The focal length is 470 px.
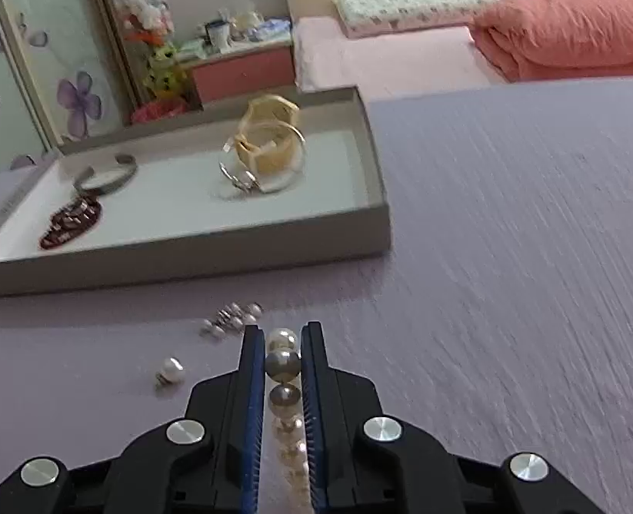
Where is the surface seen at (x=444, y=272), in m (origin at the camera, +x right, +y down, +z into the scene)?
(0.072, 0.009, 0.260)

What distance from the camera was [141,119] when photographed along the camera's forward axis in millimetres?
1961

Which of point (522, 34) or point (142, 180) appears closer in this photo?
point (142, 180)

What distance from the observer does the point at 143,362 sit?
9.58 inches

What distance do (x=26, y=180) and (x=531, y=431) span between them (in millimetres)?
457

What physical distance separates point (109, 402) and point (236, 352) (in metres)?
0.073

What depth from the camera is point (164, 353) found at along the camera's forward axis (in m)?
0.246

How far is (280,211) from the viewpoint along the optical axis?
33.3 cm

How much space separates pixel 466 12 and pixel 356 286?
1713 mm

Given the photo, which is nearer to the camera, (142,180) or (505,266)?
(505,266)

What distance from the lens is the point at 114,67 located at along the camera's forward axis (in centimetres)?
203.8

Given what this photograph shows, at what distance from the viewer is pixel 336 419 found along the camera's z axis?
0.267 ft

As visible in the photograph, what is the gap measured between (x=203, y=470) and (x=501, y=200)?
0.916 ft

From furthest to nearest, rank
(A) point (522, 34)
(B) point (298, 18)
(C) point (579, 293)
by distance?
(B) point (298, 18)
(A) point (522, 34)
(C) point (579, 293)

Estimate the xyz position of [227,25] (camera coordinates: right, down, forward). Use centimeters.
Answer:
(-38.4, -101.6, 189.3)

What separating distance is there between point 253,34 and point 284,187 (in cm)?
182.4

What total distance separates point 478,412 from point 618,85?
0.420 meters

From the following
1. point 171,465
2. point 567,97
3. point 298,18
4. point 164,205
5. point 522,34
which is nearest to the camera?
point 171,465

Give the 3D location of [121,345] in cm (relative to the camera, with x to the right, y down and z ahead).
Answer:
(-11.1, 5.3, 25.5)

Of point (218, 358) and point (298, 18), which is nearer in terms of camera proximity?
point (218, 358)

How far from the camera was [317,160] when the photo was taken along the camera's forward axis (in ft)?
1.243

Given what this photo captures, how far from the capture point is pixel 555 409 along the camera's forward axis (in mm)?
181

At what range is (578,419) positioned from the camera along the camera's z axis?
0.175 metres
